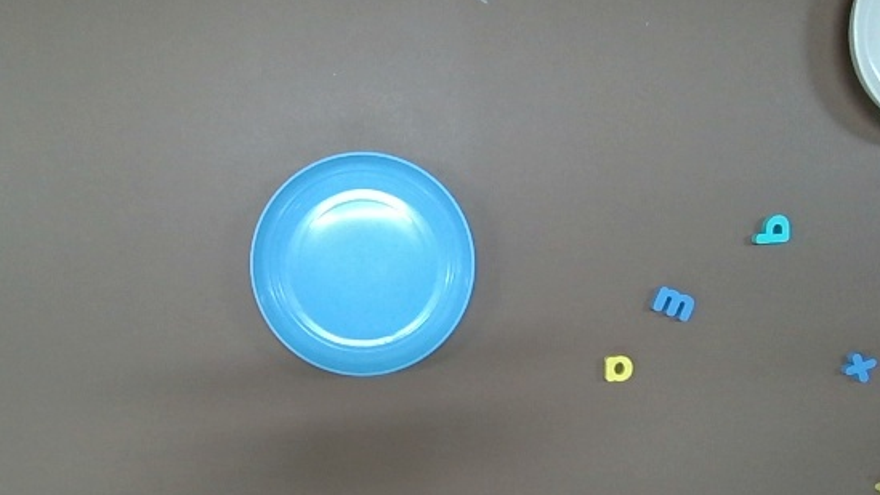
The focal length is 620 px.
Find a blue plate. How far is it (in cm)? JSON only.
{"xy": [363, 250], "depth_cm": 56.2}
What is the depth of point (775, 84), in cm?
55.7
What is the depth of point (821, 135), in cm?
56.3
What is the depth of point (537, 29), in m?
0.547
